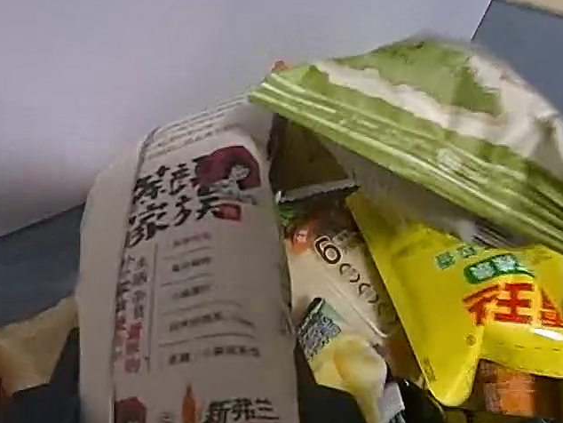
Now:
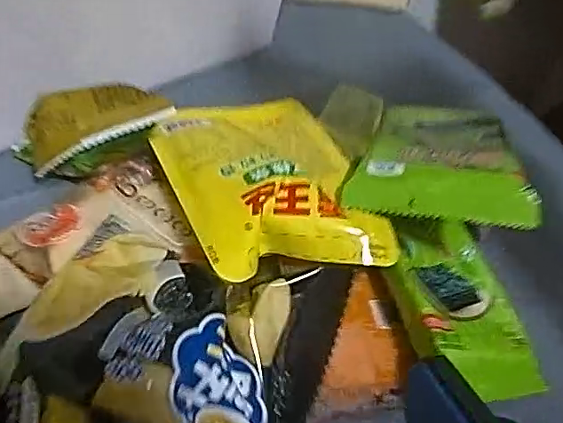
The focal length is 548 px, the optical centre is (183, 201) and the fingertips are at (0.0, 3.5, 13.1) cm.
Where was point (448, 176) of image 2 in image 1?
out of view
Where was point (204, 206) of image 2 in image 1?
[420, 309]
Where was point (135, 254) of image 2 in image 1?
[355, 373]
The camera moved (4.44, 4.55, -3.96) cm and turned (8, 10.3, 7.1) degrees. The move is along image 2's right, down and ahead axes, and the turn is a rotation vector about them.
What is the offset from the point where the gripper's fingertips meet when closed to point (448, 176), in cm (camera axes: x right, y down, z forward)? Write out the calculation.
In image 1: out of view, so can't triangulate
Depth ≈ 20.0 cm
Right of the camera ≈ 10.6 cm
Down from the camera ≈ -1.0 cm
Offset = (right, down, depth) − fingertips = (10.6, -1.0, 20.0) − (0.0, 3.5, 13.1) = (10.6, -4.5, 6.9) cm
Would the fingertips close on that exact spot? no
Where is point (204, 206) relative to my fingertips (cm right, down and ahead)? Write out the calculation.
In image 1: (420, 309)
Lens distortion: large, but it mostly cancels out here
Without the rotation = (420, 309) rotated by (-8, -10.3, -7.1) degrees = (332, 358)
Shift in y = 358 − 206 = 152 px
Pixels from centre = 358 − 201 = 157 px
Depth = (focal length × move down − pixels from centre × move ahead) / shift = (548 × 4.55 − 157 × (-3.96)) / 152 = (2493.4 − (-621.72)) / 152 = 3115.12 / 152 = 20.5 cm
Right of the camera = (x − centre x) × depth / focal length = (204 − 183) × 20.5 / 548 = 0.8 cm
Down from the camera = (y − centre y) × depth / focal length = (206 − 201) × 20.5 / 548 = 0.2 cm
Offset = (right, down, depth) − fingertips = (0.8, 0.2, 20.5) − (0.0, 3.5, 13.1) = (0.8, -3.3, 7.4) cm
Would the fingertips close on that exact spot? no
